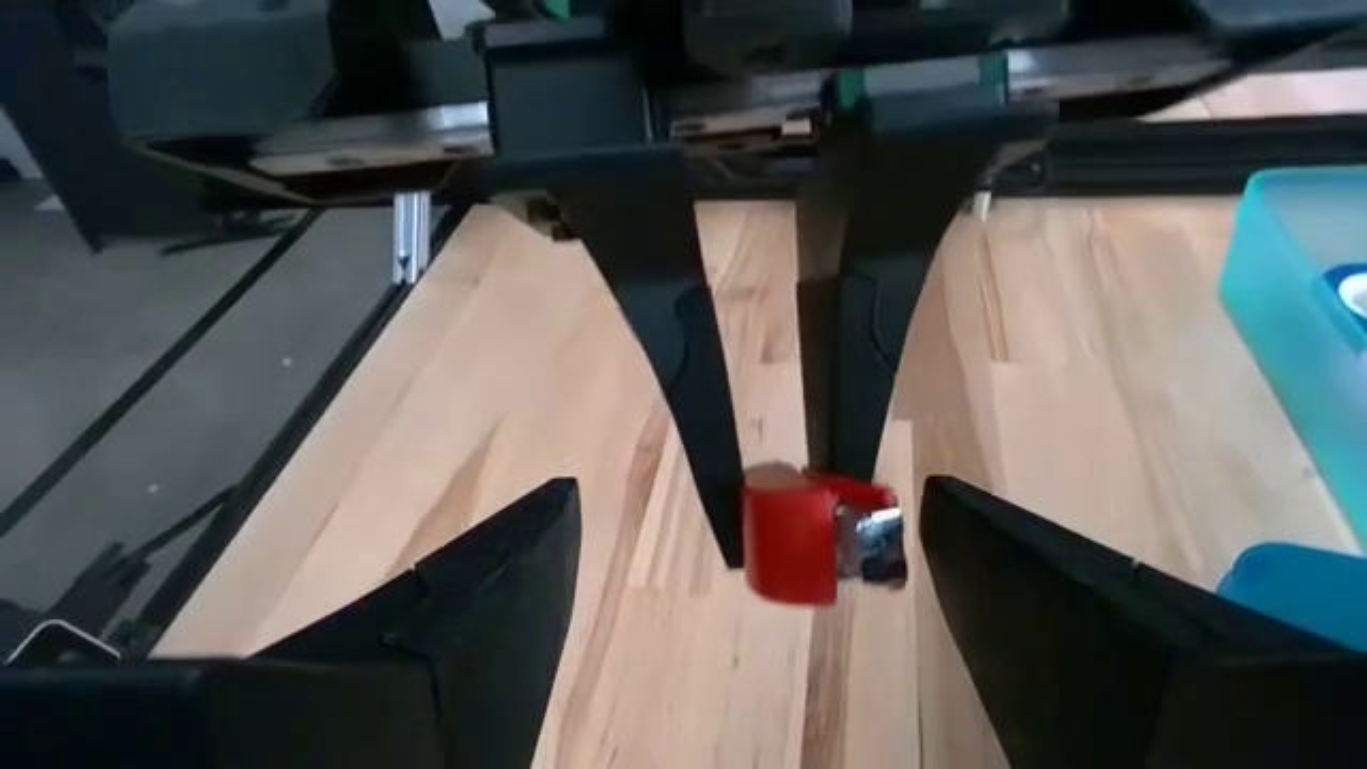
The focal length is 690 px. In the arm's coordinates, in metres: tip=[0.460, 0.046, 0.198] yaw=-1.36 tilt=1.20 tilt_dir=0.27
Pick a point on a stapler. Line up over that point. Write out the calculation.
Stapler: at (802, 532)
Where the gripper would land: (763, 504)
Offset right in the picture ≈ 0.006 m
Offset up in the picture ≈ -0.007 m
Picture right, in the arm's axes = (cos(yaw), sin(yaw)) = (cos(-1.36), sin(-1.36)) = (0.209, -0.978)
Picture up, in the arm's axes = (-sin(yaw), cos(yaw)) = (0.978, 0.209)
Move = offset right × picture right + offset up × picture up = 0.006 × (0.209, -0.978) + (-0.007) × (0.978, 0.209) = (-0.006, -0.007) m
Goal = tip + move = (0.460, 0.046) + (-0.006, -0.007) = (0.454, 0.039) m
Length of the move = √((-0.006)² + (-0.007)²) = 0.009 m
Already lined up (within 0.02 m)? 0.009 < 0.02, so yes
